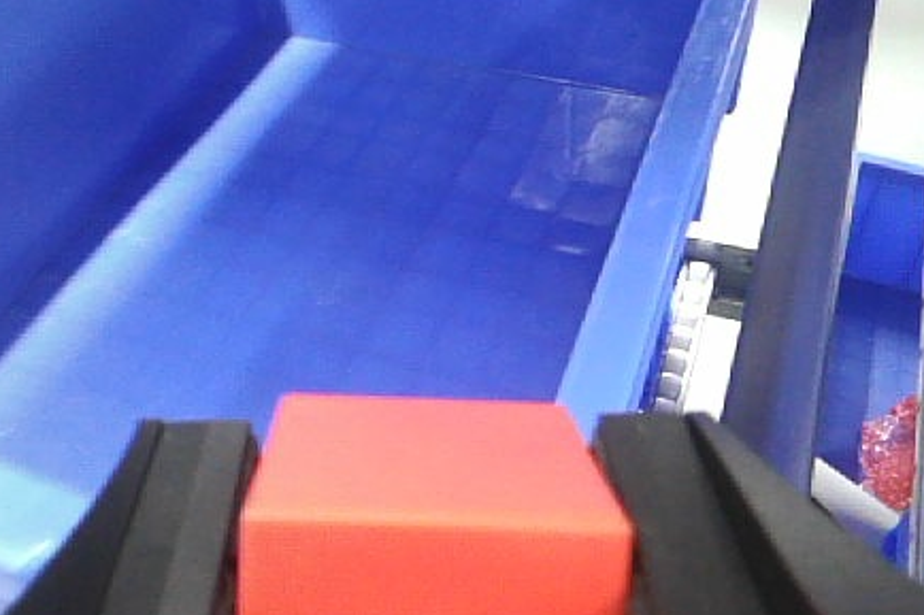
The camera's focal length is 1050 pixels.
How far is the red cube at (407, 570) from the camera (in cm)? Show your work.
Real size: about 3.4 cm
Opposite edges: (239, 570), (631, 570)
Size in the image = 631 - 239 = 392 px
Depth = focal length * real size / size in the image = 1050 * 3.4 / 392 = 9.1 cm
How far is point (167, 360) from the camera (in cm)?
50.6
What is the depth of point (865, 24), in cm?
65.7
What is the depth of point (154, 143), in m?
0.630
